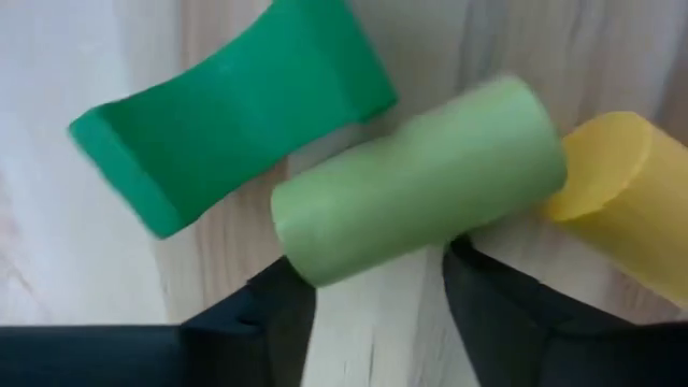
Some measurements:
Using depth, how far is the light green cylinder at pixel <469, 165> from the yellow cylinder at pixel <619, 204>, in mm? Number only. 32
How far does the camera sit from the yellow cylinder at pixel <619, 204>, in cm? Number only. 7.2
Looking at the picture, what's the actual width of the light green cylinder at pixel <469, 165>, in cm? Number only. 2.8
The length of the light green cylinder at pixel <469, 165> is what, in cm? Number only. 6.4
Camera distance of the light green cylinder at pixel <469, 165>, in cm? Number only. 7.4
